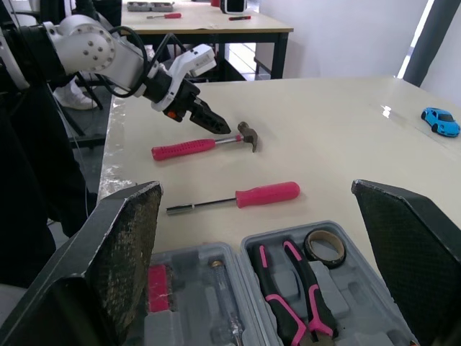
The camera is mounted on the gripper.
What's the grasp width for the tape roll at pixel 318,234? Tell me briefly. That'd be about 43 mm.
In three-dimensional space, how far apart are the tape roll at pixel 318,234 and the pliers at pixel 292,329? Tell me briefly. The distance is about 112 mm.
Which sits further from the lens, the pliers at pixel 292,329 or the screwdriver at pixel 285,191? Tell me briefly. That's the screwdriver.
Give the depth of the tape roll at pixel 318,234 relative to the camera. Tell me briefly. Approximately 306 mm.
